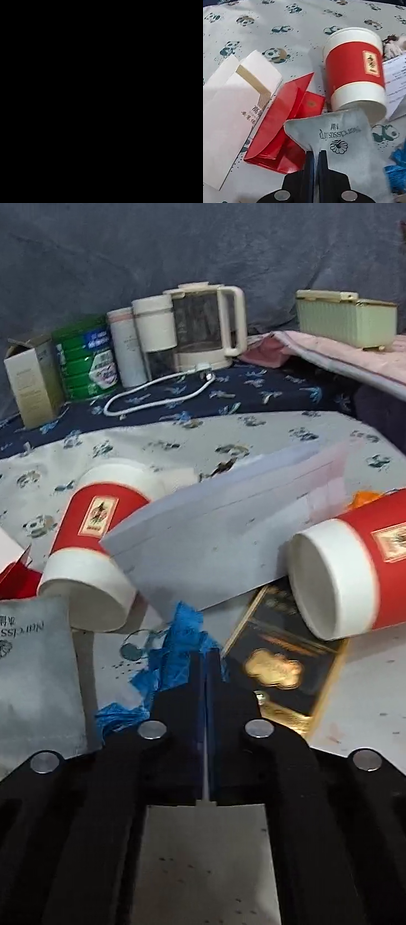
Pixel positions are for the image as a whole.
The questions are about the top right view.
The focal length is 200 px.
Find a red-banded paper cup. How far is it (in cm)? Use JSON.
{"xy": [354, 72], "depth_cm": 17.2}
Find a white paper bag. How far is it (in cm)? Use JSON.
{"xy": [218, 118], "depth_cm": 16.3}
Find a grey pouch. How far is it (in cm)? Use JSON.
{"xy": [348, 150], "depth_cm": 14.0}
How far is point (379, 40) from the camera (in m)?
0.204
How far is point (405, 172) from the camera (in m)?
0.156
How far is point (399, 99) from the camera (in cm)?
22.0
